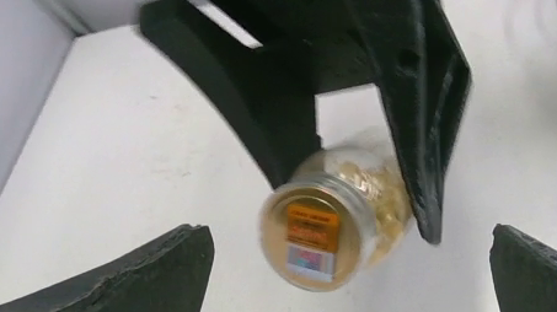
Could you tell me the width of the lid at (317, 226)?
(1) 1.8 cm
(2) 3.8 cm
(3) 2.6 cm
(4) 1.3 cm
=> (2) 3.8 cm
